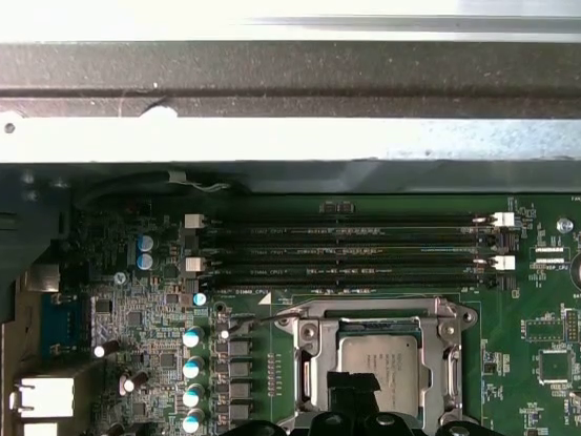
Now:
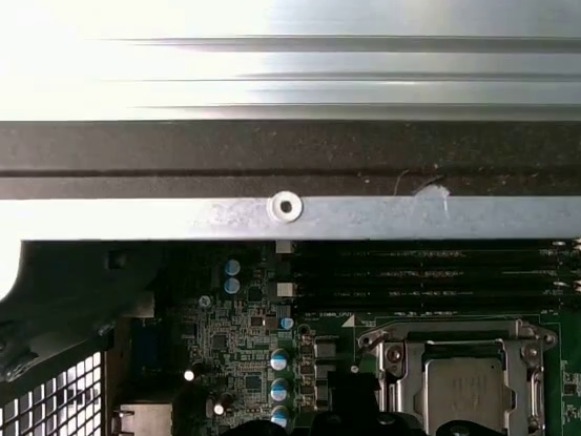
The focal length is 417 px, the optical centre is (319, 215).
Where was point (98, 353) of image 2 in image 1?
out of view
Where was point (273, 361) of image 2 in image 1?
[185, 338]
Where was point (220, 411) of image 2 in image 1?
[128, 387]
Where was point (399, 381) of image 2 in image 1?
[314, 359]
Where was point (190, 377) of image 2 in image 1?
[101, 353]
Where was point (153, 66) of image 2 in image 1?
hidden
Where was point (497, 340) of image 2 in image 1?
[414, 318]
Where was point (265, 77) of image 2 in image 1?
hidden
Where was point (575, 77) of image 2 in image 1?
hidden
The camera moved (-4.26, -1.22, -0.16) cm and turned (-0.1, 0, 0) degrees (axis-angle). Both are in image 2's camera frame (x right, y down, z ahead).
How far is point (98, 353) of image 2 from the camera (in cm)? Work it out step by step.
Match in image 1: out of view, so can't triangulate
Estimated depth ≈ 17.1 cm
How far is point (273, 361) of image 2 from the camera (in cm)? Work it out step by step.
Match in image 1: (185, 338)
Lens distortion: small
With the camera's turn undone = (185, 338) rotated by (0.1, 0, 0) degrees = (185, 337)
Parallax in x = 185 - 273 = -88 px
Pixels from centre = 185 - 319 = -134 px
Depth = (focal length · move right - pixels from centre · move ahead) / parallax = (417 · (-4.26) - (-134) · (-0.16)) / (-88) = (-1776.42 - 21.44) / (-88) = -1797.86 / (-88) = 20.4 cm
